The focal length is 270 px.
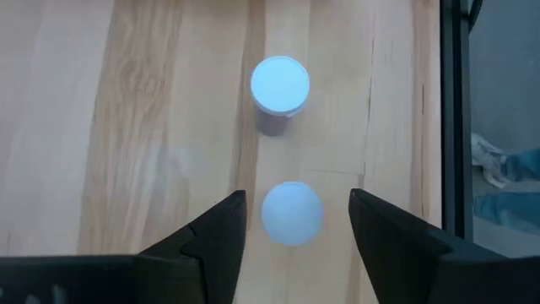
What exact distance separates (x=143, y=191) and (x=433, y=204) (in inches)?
7.33

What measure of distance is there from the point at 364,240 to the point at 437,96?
149mm

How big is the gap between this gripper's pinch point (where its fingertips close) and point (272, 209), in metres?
0.011

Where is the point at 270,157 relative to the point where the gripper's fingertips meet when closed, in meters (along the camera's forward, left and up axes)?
(0.065, 0.011, 0.017)

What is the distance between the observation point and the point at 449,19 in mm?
202

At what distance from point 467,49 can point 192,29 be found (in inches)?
7.77

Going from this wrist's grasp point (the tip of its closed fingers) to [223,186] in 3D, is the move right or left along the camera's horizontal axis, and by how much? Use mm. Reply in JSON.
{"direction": "left", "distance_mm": 41}

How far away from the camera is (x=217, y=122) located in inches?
6.88

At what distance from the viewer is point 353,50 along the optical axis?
191 mm

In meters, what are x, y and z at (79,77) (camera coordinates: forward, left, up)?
(0.171, 0.122, 0.049)

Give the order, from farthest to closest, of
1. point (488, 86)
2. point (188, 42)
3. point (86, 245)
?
point (488, 86), point (188, 42), point (86, 245)

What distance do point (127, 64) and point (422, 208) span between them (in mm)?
214

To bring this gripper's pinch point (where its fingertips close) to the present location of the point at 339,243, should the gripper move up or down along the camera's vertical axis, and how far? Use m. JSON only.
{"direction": "down", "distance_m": 0.037}

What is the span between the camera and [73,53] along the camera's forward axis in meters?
0.173

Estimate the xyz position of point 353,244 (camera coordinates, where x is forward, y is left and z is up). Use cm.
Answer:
(17.2, -5.1, -5.7)

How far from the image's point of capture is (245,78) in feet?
0.593

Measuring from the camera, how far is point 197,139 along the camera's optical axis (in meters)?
0.172

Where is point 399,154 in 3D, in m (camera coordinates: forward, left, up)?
(0.183, -0.086, 0.000)

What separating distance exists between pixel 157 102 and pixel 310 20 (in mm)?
118

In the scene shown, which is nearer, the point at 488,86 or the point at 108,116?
the point at 108,116

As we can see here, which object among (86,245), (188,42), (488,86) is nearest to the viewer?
(86,245)

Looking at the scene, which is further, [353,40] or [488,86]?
[488,86]

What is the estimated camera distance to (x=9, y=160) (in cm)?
16.1

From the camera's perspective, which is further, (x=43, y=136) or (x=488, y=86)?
(x=488, y=86)

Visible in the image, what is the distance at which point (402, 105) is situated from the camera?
18.9 cm

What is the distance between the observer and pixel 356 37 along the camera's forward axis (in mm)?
193

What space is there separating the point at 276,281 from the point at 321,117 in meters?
0.107
